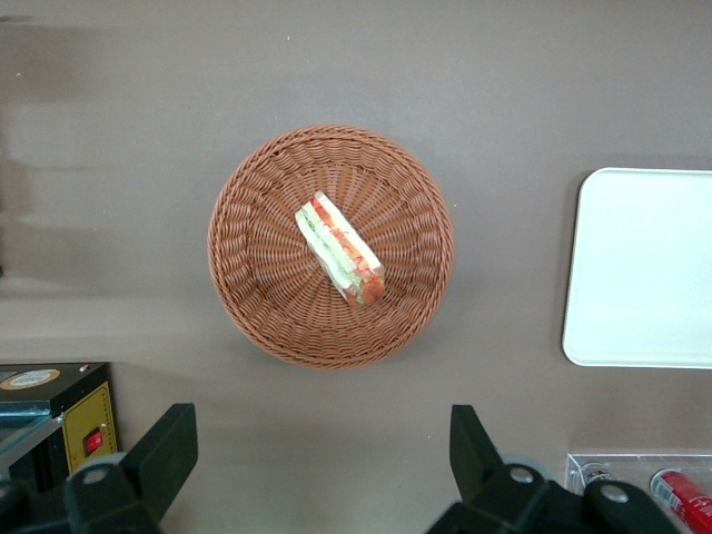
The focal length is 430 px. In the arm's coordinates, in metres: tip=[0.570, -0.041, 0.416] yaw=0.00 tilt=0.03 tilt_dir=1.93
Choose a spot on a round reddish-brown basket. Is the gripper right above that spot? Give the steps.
Round reddish-brown basket: pixel (256, 299)
Spot straight below the gripper: (348, 285)
Gap right in the image ≈ -0.122 m
Gap up in the image ≈ -0.036 m
Image right, in the arm's axes = (cos(yaw), sin(yaw)) = (cos(0.00), sin(0.00)) = (1.000, 0.000)
Image up, in the arm's axes = (-sin(yaw), cos(yaw)) = (0.000, 1.000)
Move = gap right × image right + gap up × image up = -0.122 × (1.000, 0.000) + (-0.036) × (0.000, 1.000) = (-0.122, -0.036) m
New position = tip + move = (0.570, -0.041) + (-0.122, -0.036) = (0.448, -0.077) m
Length of the move = √((-0.122)² + (-0.036)²) = 0.127 m
Lined up (within 0.02 m)? 0.127 ≥ 0.02, so no
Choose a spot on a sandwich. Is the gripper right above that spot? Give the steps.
Sandwich: pixel (338, 249)
Spot straight below the gripper: (348, 285)
Gap right in the image ≈ -0.011 m
Gap up in the image ≈ 0.034 m
Image right, in the arm's axes = (cos(yaw), sin(yaw)) = (cos(0.00), sin(0.00)) = (1.000, 0.000)
Image up, in the arm's axes = (-sin(yaw), cos(yaw)) = (0.000, 1.000)
Move = gap right × image right + gap up × image up = -0.011 × (1.000, 0.000) + 0.034 × (0.000, 1.000) = (-0.011, 0.034) m
New position = tip + move = (0.570, -0.041) + (-0.011, 0.034) = (0.559, -0.007) m
Length of the move = √((-0.011)² + 0.034²) = 0.036 m
Lined up (within 0.02 m)? 0.036 ≥ 0.02, so no
